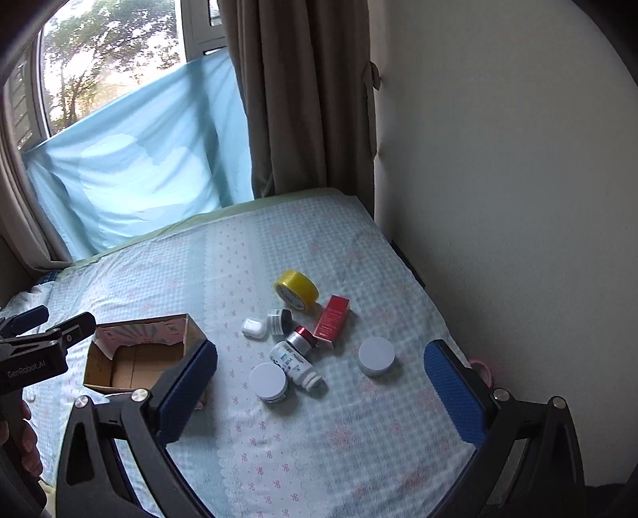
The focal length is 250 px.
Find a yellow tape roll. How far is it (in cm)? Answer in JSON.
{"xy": [293, 286], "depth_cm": 49.8}
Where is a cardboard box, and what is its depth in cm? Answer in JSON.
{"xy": [129, 355], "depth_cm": 47.3}
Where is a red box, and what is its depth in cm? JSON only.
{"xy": [331, 322], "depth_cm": 48.9}
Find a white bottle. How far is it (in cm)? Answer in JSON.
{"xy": [295, 365], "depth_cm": 42.8}
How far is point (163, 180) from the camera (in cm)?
92.8
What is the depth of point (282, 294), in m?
0.561
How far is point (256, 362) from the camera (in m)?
0.480
